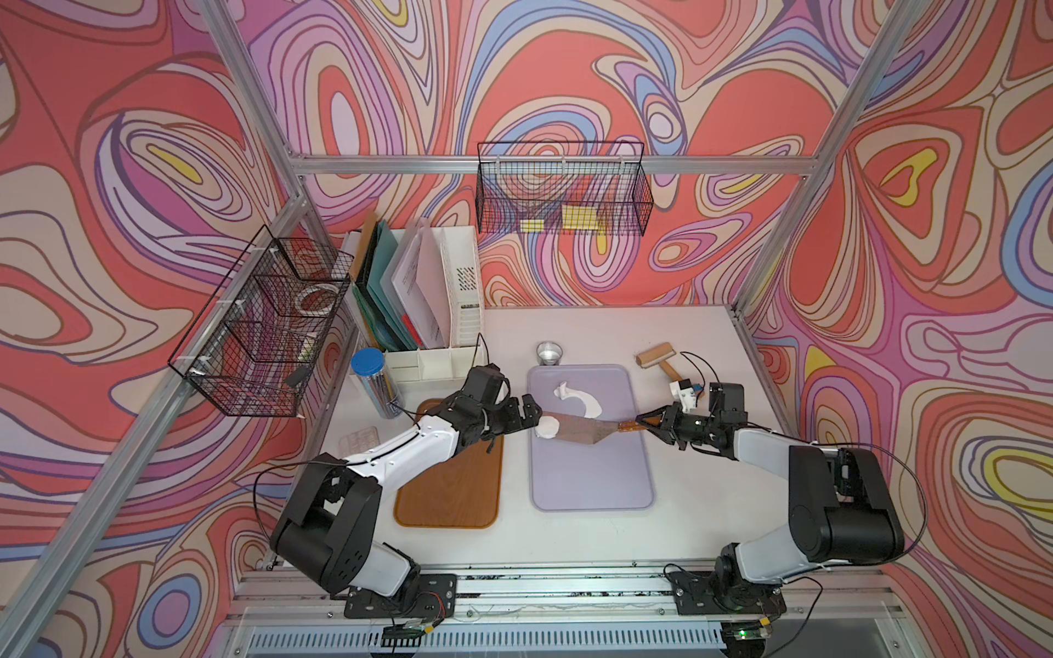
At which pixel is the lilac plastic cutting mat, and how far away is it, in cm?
(609, 474), 89.4 cm
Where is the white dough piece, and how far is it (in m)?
(592, 409), 1.000 m
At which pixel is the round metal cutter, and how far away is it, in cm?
(548, 352), 111.4 cm
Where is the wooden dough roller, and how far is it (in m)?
(657, 356), 1.097 m
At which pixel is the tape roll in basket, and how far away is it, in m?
(300, 299), 0.879 m
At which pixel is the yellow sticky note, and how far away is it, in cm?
(573, 216), 91.7 cm
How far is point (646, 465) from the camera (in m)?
0.907
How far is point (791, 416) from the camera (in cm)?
103.6
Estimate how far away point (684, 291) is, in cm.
122.8
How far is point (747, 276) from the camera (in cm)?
118.7
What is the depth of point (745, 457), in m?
0.658
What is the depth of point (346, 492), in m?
0.481
